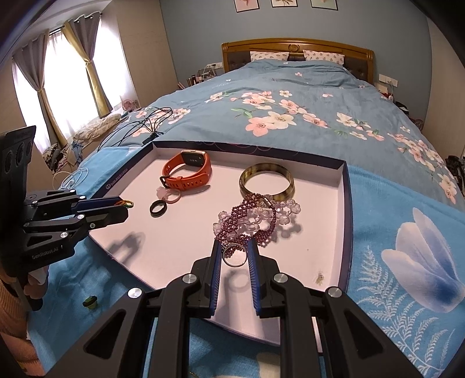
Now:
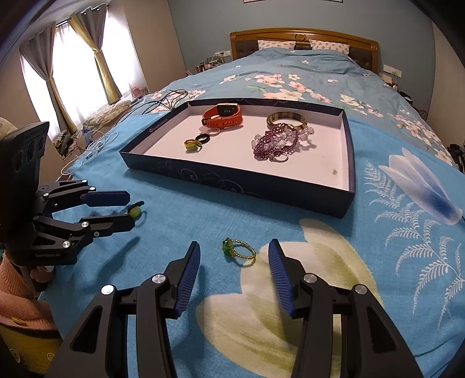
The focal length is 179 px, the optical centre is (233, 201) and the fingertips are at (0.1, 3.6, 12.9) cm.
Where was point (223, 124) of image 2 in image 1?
[184, 185]
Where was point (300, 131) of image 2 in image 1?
[282, 206]
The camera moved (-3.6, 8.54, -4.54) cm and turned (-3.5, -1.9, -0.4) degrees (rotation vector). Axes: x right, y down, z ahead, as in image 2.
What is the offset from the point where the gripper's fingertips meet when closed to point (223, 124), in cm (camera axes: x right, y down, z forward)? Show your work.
Same point in image 1: (184, 185)
Lens distortion: too large to triangulate
Depth ≈ 25.5 cm
Right of the camera ≈ -1.6 cm
Down from the camera ≈ -11.8 cm
Offset = (right, down, depth) - fingertips = (-1.6, -11.8, 25.5) - (0.1, 3.6, 12.9) = (-1.7, -15.4, 12.6) cm
Would the fingertips close on that exact spot? no
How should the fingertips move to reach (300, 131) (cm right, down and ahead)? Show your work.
Same point in image 1: (282, 206)
Lens distortion: too large to triangulate
Depth ≈ 21.0 cm
Right of the camera ≈ 8.9 cm
Down from the camera ≈ -9.1 cm
Offset = (right, down, depth) - fingertips = (8.9, -9.1, 21.0) - (0.1, 3.6, 12.9) = (8.8, -12.7, 8.1) cm
Would the fingertips close on that exact spot? no
